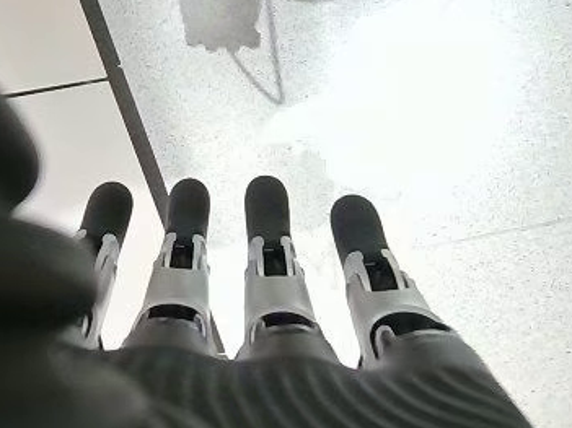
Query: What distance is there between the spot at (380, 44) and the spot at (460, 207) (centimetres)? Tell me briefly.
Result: The spot at (380, 44) and the spot at (460, 207) are 18.6 centimeters apart.
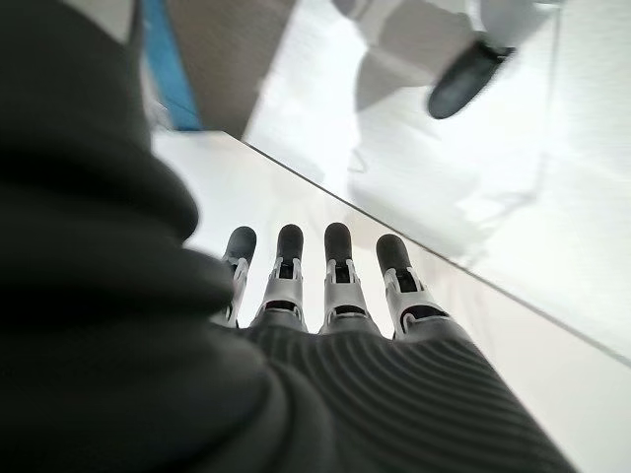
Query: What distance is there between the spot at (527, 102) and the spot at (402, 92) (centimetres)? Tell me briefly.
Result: The spot at (527, 102) and the spot at (402, 92) are 17.2 centimeters apart.
